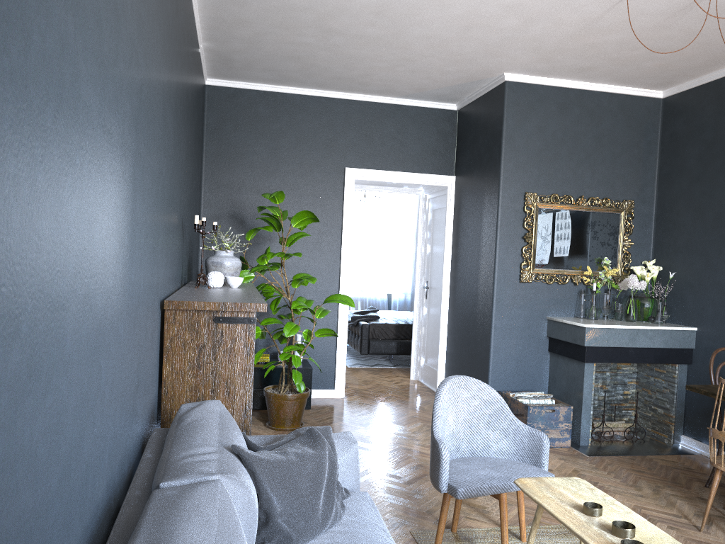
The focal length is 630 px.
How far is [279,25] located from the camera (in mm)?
4400

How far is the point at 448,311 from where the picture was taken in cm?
642

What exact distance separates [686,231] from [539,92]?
1.69m

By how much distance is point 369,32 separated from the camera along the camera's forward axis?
445cm

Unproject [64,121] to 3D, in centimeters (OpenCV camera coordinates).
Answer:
(-53, -28, 111)

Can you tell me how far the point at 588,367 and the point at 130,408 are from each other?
386 cm

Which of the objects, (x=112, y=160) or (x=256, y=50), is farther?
(x=256, y=50)

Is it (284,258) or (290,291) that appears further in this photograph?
(290,291)

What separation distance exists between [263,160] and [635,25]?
337 centimetres

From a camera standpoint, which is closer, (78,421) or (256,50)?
(78,421)

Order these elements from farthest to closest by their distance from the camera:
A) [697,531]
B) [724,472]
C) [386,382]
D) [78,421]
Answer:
[386,382], [724,472], [697,531], [78,421]

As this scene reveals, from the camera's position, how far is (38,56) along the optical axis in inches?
37.6

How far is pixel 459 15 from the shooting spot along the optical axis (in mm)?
4078

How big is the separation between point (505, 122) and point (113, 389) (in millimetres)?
4363

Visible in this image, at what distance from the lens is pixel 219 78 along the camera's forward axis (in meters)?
5.85

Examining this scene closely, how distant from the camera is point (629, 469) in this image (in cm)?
444

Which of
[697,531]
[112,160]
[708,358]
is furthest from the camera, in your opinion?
[708,358]

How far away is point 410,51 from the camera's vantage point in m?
4.81

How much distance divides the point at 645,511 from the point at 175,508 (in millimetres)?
3136

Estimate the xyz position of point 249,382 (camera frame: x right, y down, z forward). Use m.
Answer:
(-0.52, 0.47, 2.90)

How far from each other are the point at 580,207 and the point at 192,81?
3.35m

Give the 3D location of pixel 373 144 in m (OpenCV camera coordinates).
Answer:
(0.11, -1.36, 6.23)

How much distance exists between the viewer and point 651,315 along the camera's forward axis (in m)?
5.32
